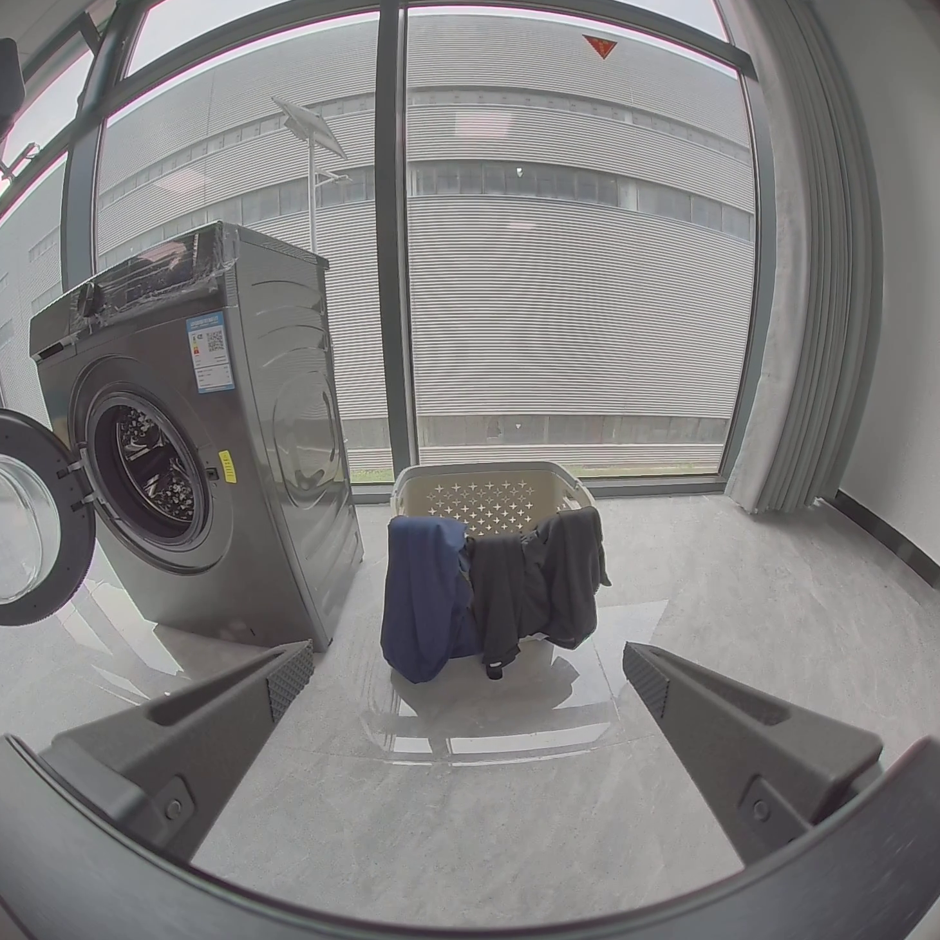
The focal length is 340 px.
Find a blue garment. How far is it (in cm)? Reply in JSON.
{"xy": [426, 620], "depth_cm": 56.3}
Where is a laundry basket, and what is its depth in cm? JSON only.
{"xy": [503, 497], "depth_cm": 81.0}
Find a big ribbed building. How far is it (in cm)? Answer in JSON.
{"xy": [581, 191], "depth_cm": 89.4}
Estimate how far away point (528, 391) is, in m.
1.22
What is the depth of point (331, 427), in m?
0.76
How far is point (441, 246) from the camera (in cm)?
98.9
